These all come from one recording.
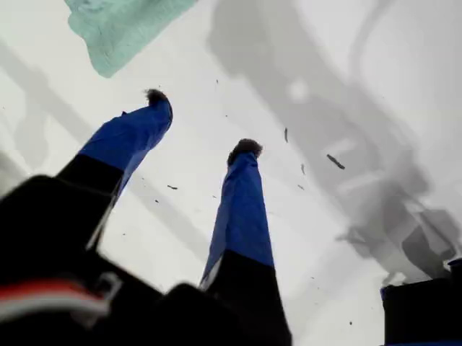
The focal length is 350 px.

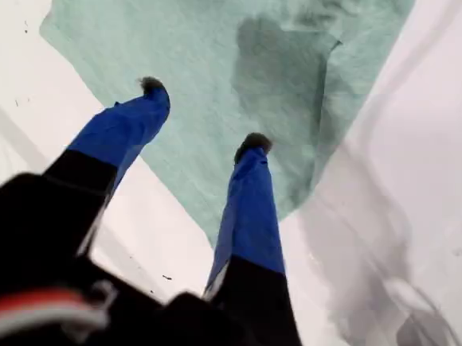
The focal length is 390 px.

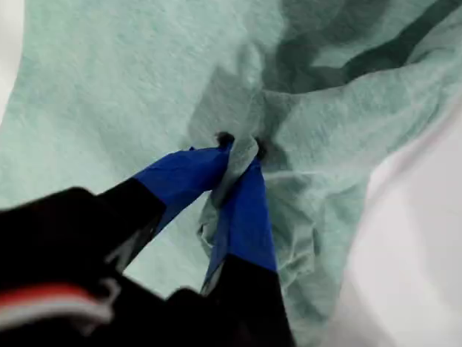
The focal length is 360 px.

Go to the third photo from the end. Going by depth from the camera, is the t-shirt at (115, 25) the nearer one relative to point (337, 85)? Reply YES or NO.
NO
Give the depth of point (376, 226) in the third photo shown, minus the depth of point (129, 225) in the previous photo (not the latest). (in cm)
-20.9 centimeters
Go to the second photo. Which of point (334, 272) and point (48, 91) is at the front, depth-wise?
Point (334, 272)
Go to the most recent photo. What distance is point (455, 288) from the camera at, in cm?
17.9 centimeters
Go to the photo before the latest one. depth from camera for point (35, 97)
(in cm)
39.9 centimeters
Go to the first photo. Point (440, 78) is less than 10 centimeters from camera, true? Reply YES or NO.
NO
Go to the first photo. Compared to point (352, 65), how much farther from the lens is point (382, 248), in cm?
5.7 centimeters
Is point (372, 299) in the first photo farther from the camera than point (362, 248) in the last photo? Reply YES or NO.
YES
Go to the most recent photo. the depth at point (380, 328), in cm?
20.2 centimeters
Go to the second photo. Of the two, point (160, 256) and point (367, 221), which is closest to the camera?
Point (367, 221)
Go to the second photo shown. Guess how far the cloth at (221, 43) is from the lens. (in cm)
27.9 centimeters
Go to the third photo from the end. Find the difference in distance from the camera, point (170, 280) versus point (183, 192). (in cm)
8.1 centimeters
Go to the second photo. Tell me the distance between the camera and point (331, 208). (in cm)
29.2 centimeters
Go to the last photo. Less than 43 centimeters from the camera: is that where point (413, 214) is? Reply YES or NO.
YES
